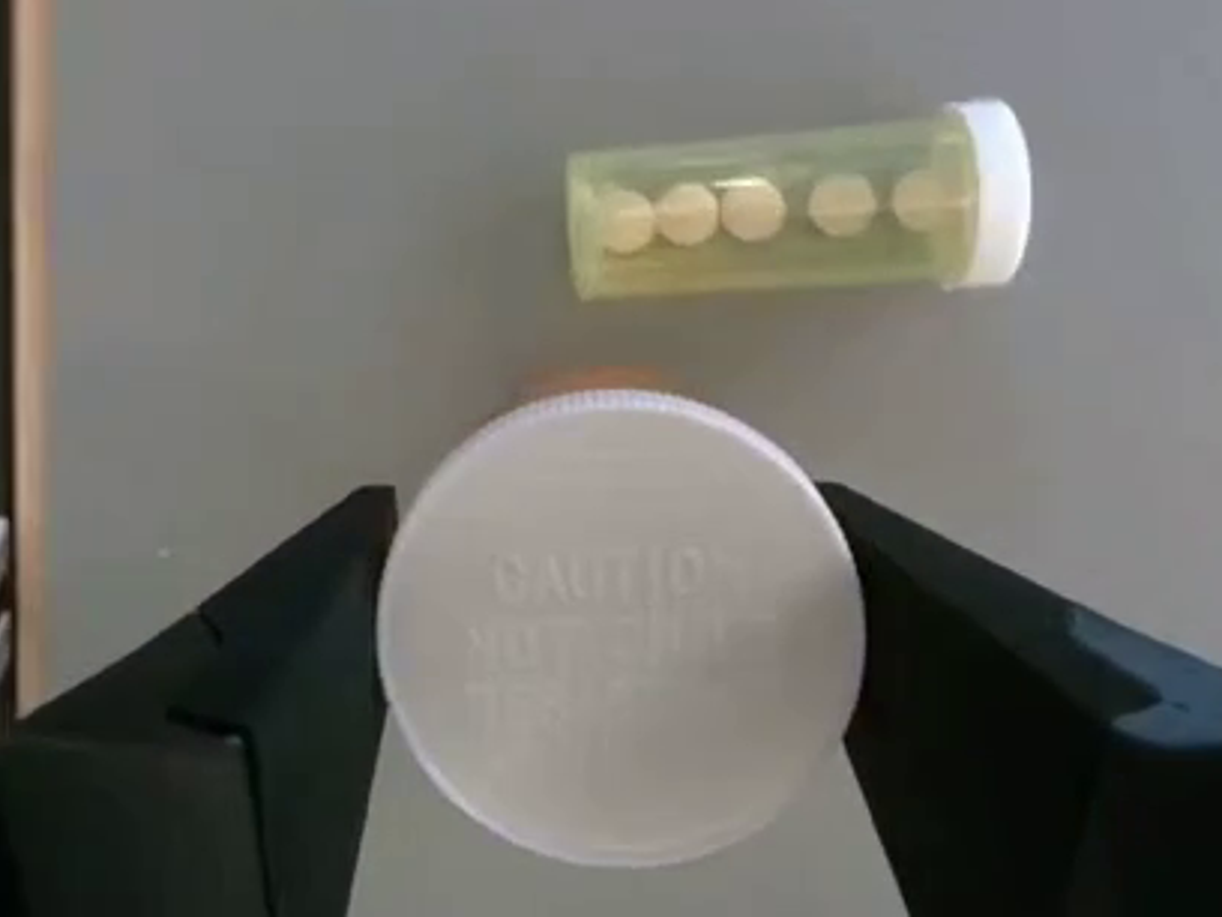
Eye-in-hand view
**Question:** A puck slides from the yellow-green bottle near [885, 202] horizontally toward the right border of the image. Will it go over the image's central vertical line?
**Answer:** No

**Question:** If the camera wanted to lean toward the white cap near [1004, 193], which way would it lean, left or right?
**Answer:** Right

